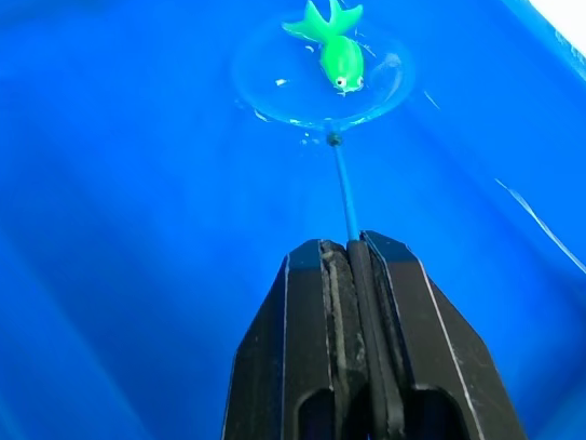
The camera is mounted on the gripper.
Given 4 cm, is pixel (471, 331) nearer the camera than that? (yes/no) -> no
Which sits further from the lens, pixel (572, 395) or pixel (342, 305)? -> pixel (572, 395)
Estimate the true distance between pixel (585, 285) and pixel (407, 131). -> 9.8 cm
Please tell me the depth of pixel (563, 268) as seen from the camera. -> 17.2 cm
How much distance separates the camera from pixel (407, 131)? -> 18.0 cm
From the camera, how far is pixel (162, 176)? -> 16.3 cm
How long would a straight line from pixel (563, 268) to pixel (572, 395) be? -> 4.9 cm
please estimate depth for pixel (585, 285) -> 17.0 cm
